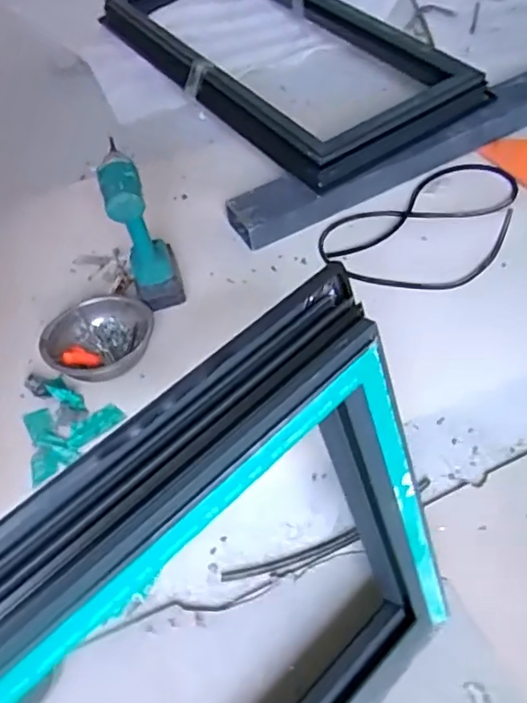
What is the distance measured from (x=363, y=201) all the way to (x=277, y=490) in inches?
23.81

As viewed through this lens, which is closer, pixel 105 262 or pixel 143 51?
pixel 105 262

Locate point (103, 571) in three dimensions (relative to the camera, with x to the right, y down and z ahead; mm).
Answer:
(-94, 130, 359)

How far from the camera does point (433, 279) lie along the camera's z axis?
3.532 feet

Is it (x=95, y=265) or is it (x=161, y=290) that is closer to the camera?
(x=161, y=290)

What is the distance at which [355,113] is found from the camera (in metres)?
1.386

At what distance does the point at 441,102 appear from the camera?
3.991ft

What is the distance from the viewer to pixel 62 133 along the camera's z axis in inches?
62.20

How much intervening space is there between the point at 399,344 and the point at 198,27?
1.249 meters

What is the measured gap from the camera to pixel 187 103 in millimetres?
1468

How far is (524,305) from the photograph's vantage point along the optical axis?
1034 mm

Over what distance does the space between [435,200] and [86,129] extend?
874 mm

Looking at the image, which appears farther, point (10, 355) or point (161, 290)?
point (10, 355)

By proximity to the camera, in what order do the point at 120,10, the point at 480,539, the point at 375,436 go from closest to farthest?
the point at 375,436
the point at 480,539
the point at 120,10

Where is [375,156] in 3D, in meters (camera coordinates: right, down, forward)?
(0.220, -0.380, 1.197)

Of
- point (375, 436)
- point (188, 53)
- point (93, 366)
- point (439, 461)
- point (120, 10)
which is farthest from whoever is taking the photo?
point (120, 10)

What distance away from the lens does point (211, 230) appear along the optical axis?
1.219m

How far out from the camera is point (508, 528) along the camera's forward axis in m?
0.789

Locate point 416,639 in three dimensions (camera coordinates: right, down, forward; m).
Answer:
(0.166, 0.312, 0.651)

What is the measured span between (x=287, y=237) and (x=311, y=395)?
0.751m

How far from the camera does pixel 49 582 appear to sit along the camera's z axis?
0.354m

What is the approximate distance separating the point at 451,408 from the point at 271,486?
0.981ft

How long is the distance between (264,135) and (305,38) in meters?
0.523
